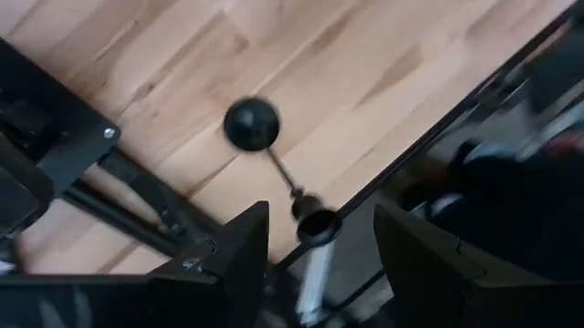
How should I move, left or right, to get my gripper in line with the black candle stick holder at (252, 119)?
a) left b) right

a)

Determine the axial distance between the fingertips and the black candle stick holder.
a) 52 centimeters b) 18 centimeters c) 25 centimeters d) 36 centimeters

c)

